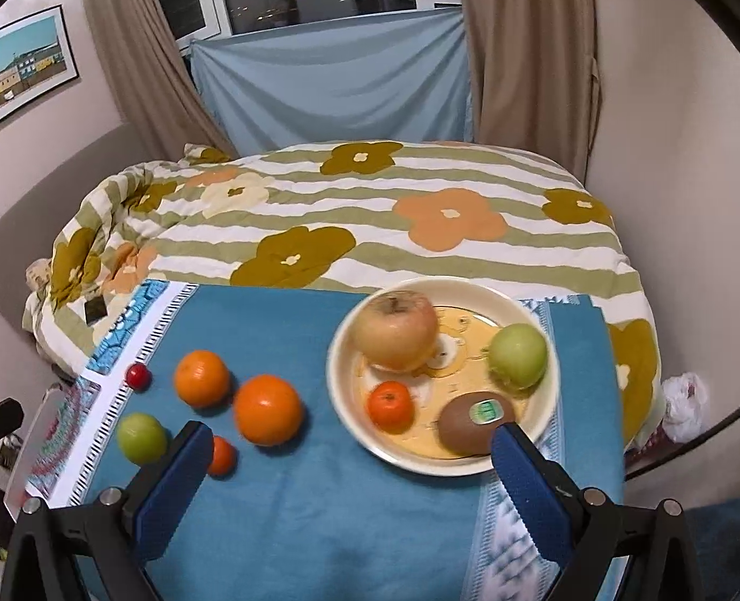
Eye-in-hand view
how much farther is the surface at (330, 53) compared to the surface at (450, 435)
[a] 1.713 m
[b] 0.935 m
[b]
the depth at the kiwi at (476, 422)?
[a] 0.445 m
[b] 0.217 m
[b]
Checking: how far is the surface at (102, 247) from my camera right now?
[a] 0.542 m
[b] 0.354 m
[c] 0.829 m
[c]
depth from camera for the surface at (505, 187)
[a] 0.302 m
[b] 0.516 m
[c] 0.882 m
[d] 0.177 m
[c]
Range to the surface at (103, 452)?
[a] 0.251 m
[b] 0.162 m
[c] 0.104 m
[a]
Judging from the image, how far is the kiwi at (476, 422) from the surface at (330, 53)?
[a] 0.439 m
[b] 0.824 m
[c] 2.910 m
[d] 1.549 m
[d]
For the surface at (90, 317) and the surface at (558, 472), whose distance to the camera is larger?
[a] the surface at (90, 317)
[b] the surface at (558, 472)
[a]
